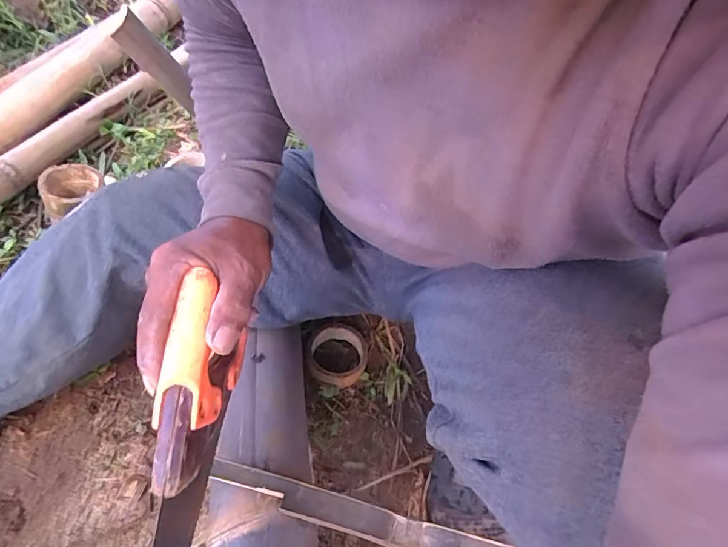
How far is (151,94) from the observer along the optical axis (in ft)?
3.053

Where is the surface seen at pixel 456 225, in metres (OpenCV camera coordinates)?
(0.050, -0.026, 0.247)

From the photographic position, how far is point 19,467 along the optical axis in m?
0.527

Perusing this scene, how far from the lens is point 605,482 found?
169 millimetres

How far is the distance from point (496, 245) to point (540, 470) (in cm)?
10.5

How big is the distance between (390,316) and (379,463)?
189 mm

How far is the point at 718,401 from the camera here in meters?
0.121

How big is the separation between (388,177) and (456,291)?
91mm

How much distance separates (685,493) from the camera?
12.3 cm

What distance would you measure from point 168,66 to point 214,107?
195mm

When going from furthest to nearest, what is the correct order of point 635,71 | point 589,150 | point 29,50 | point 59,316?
1. point 29,50
2. point 59,316
3. point 589,150
4. point 635,71

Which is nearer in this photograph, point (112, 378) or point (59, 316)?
point (59, 316)

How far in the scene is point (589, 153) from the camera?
0.493 feet

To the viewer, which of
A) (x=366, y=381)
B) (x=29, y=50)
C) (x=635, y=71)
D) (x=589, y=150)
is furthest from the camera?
(x=29, y=50)

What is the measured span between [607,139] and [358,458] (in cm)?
51.0

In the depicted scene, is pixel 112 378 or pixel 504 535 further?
pixel 112 378

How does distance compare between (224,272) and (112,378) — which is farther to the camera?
(112,378)

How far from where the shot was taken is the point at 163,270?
0.988ft

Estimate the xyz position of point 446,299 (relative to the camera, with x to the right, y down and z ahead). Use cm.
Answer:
(5.7, 1.8, 31.2)

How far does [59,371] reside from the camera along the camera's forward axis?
50.0cm

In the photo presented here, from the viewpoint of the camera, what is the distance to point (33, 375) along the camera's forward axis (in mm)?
490

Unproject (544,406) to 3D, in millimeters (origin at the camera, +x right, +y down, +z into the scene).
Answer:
(72, 53, 181)
